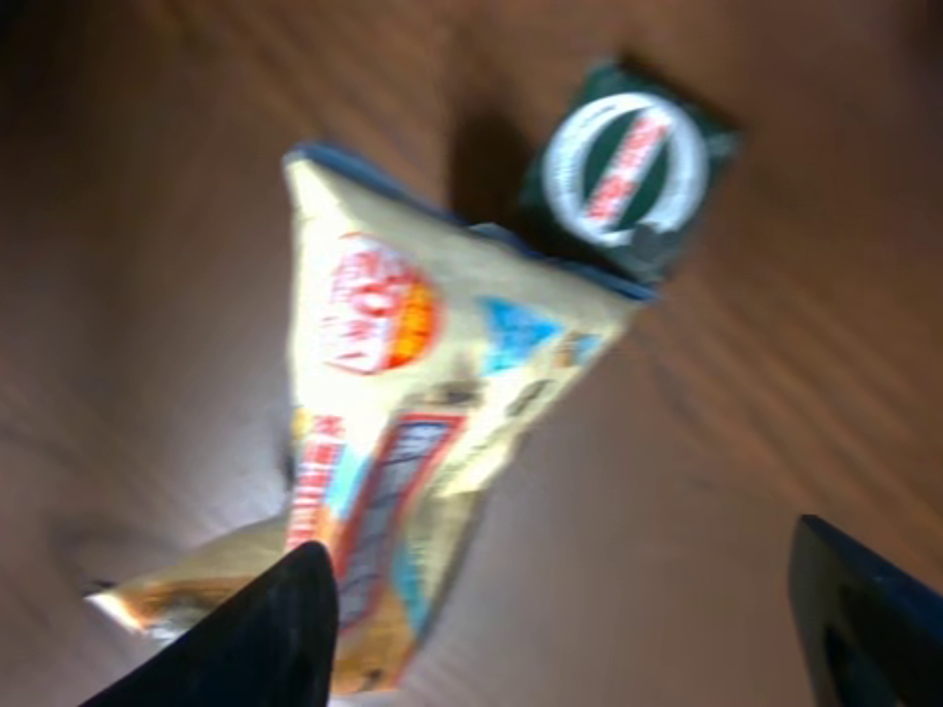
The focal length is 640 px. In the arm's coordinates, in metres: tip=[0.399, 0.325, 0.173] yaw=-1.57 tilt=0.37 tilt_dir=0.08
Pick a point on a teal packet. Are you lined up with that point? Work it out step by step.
Teal packet: pixel (639, 150)
Spot straight below the gripper: (560, 408)
Offset right in the picture ≈ 0.029 m
Offset up in the picture ≈ 0.102 m
Picture right, in the arm's axes = (cos(yaw), sin(yaw)) = (cos(-1.57), sin(-1.57)) = (0.001, -1.000)
Picture up, in the arm's axes = (-sin(yaw), cos(yaw)) = (1.000, 0.001)
Move = offset right × picture right + offset up × picture up = 0.029 × (0.001, -1.000) + 0.102 × (1.000, 0.001) = (0.102, -0.029) m
Goal = tip + move = (0.399, 0.325) + (0.102, -0.029) = (0.501, 0.296) m
Distance to move = √(0.102² + (-0.029)²) = 0.106 m
Lined up (within 0.02 m)? 0.106 ≥ 0.02, so no
